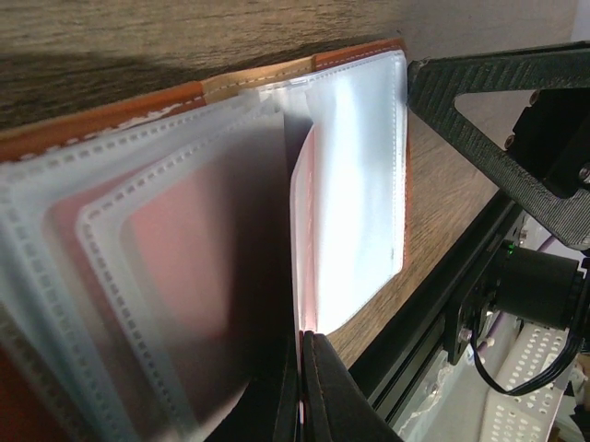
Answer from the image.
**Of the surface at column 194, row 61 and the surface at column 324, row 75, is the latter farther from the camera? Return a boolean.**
True

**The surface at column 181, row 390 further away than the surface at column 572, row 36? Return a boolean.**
False

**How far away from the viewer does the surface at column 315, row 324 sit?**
That's 5.0 in.

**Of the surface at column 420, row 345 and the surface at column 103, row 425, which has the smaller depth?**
Going with the surface at column 103, row 425.

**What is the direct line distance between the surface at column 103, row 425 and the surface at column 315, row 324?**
They're about 2.8 in apart.

